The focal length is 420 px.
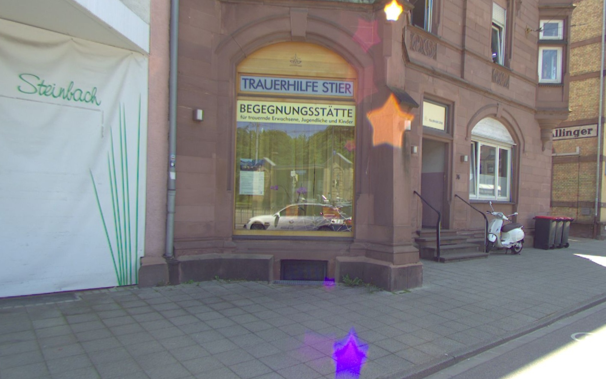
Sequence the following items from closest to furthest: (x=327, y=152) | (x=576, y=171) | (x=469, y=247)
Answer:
(x=327, y=152) < (x=469, y=247) < (x=576, y=171)

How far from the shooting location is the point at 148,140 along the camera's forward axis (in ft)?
21.4

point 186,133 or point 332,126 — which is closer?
point 186,133

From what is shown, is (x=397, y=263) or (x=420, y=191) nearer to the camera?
(x=397, y=263)

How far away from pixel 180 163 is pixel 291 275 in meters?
2.51

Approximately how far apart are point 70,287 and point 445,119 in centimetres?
920

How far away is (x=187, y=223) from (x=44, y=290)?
204 centimetres

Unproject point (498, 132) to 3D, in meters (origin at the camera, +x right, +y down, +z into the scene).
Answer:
(6.09, -1.70, 12.83)

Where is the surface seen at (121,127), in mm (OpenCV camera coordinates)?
(-2558, -833, 6276)

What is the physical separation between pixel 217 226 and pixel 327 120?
2.57m

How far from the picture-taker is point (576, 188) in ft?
63.6

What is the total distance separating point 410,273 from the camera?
6743 millimetres

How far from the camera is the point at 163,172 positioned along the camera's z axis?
6643 mm

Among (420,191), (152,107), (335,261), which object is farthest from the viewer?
(420,191)

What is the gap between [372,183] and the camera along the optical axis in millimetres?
7146

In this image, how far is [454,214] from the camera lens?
1116 centimetres

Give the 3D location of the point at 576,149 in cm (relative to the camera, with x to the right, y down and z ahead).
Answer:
(1310, -183, 1947)

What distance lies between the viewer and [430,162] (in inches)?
461

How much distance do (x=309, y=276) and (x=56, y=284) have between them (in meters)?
3.63

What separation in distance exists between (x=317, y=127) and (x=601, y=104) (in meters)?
17.5

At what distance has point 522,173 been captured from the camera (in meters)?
13.5

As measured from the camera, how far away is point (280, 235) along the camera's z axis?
24.2ft
